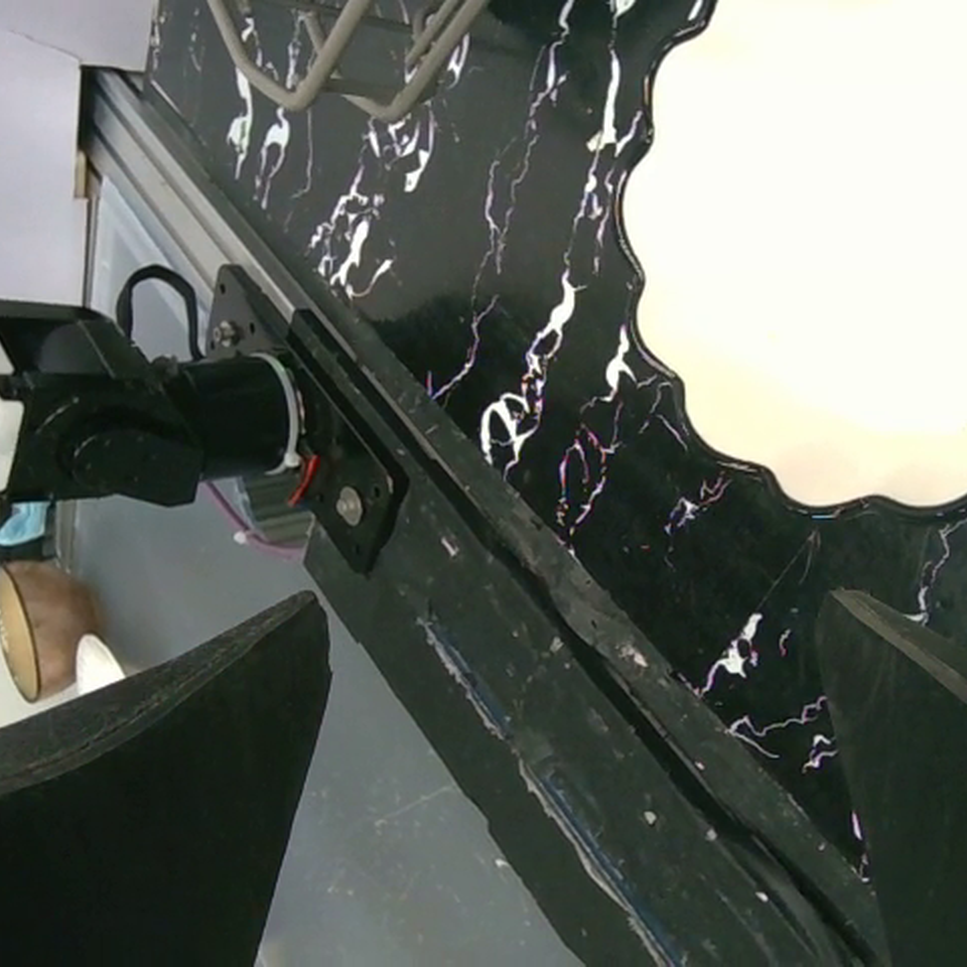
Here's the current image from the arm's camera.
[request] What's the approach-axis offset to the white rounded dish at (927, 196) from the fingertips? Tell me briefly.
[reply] Approx. 10.4 centimeters.
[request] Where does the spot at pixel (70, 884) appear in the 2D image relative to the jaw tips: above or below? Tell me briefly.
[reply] The spot at pixel (70, 884) appears below the jaw tips in the 2D image.
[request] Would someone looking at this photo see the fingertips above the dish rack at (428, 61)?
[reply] No.
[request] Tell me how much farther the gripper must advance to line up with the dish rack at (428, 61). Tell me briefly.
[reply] Roughly 26.4 centimeters.
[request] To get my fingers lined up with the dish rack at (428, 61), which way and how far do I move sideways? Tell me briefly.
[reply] Just about 5.1 centimeters left.
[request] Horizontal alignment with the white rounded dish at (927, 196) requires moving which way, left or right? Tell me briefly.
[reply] Should be right.
